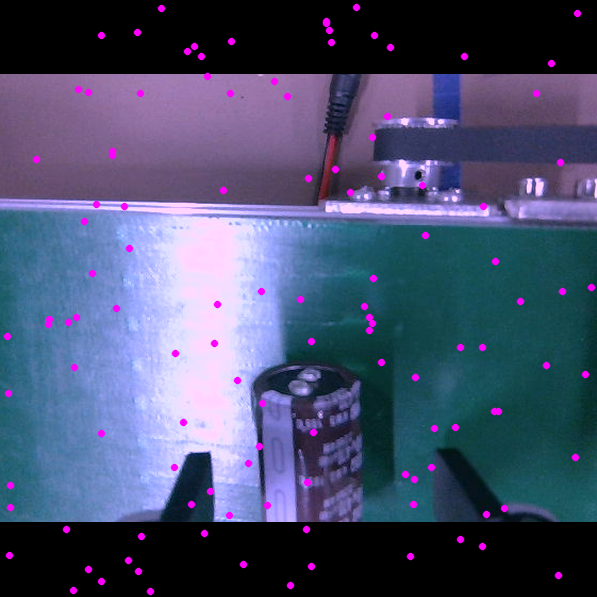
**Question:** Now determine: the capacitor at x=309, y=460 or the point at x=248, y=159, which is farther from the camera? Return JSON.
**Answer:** {"estimate": "point at x=248, y=159"}

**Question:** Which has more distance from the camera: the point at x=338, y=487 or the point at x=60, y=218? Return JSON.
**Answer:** {"estimate": "point at x=60, y=218"}

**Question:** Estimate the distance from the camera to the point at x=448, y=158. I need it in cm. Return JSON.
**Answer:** {"estimate_cm": 15.2}

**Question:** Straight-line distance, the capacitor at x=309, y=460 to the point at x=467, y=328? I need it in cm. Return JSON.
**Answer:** {"estimate_cm": 5.8}

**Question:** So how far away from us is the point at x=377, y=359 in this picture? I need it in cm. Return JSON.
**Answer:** {"estimate_cm": 15.1}

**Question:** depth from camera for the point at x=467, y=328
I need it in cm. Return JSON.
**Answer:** {"estimate_cm": 14.2}

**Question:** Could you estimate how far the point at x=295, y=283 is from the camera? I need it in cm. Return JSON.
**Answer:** {"estimate_cm": 15.0}

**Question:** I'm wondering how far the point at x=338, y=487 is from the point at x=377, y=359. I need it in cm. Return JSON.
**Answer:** {"estimate_cm": 3.8}

